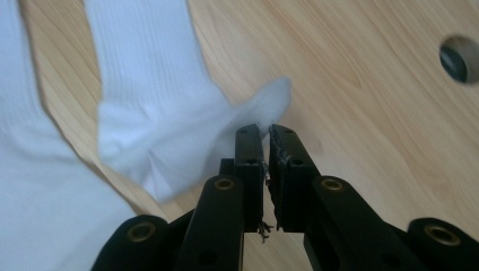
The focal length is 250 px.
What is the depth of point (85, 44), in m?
0.171
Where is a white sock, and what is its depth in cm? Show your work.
Location: (170, 121)
Edges: (103, 161), (196, 41)
Apparent span = √((196 − 103)² + (161 − 41)²) = 152 px
Real span ≈ 10.7 cm
Depth = focal length × real span ÷ apparent span = 250 × 10.7 ÷ 152 = 17.6 cm
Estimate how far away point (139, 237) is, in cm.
5.8
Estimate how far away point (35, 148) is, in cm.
15.2
